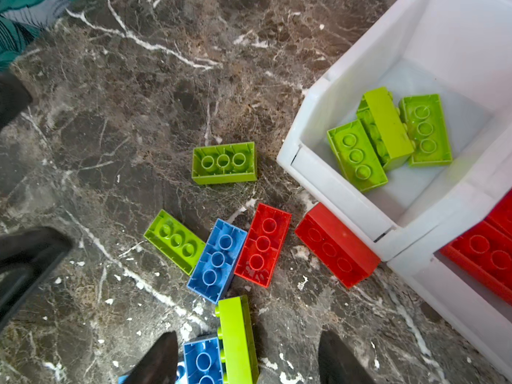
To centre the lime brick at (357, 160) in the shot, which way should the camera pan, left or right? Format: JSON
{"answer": "right"}
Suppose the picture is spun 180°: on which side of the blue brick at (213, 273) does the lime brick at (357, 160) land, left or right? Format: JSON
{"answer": "left"}
